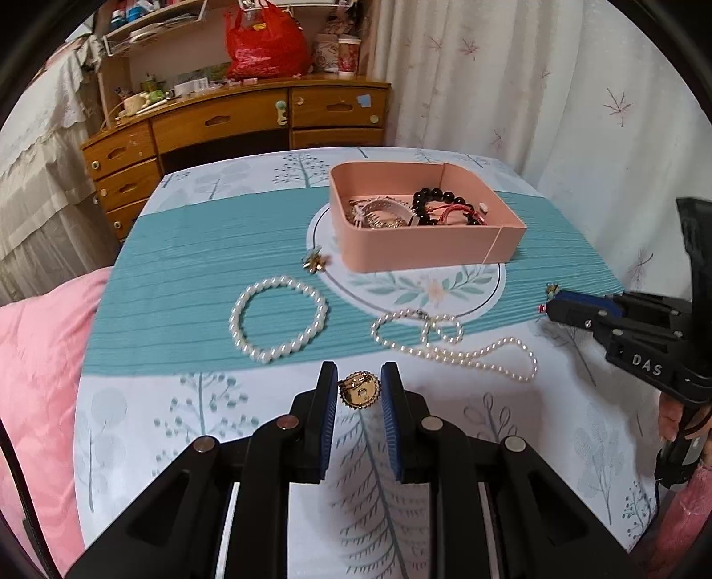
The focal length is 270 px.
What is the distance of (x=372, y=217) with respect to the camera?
25.5 cm

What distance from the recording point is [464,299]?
8.72 inches

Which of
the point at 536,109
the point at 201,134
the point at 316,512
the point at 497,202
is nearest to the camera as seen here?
the point at 316,512

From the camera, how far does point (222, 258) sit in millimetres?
233

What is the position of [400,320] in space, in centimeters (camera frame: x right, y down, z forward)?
(3.5, 1.4, 20.4)

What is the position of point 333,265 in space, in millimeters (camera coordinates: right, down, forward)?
(-18, -32, 235)

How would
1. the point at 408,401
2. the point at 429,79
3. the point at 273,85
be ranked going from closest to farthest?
the point at 408,401, the point at 429,79, the point at 273,85

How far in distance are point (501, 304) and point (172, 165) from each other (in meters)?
1.07

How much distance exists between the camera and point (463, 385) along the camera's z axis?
17.4 cm

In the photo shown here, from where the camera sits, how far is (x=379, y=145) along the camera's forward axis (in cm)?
90.8

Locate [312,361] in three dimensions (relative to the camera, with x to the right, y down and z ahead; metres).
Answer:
(-0.028, 0.039, 0.179)

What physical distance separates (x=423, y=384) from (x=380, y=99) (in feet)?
3.15

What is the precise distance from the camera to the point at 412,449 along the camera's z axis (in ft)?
0.24

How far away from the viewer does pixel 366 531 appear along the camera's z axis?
114 millimetres

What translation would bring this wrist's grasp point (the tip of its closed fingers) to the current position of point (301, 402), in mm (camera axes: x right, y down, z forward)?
(-18, -1, -41)

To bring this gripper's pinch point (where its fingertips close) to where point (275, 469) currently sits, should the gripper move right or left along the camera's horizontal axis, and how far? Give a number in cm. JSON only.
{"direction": "left", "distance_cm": 1.9}

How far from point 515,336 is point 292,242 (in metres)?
0.22

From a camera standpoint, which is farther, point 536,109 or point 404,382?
point 536,109

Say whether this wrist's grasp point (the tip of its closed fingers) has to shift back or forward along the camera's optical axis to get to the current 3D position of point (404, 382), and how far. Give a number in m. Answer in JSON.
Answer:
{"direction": "forward", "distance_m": 0.043}

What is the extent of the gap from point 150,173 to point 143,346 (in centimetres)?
93.8

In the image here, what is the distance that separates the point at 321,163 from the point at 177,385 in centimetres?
34.2

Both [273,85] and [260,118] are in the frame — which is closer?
[273,85]

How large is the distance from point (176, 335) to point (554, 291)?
1.132 ft

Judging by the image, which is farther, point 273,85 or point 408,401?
point 273,85

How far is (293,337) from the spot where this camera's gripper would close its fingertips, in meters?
0.07

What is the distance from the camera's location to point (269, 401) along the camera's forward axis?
160 millimetres

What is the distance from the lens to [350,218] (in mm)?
273
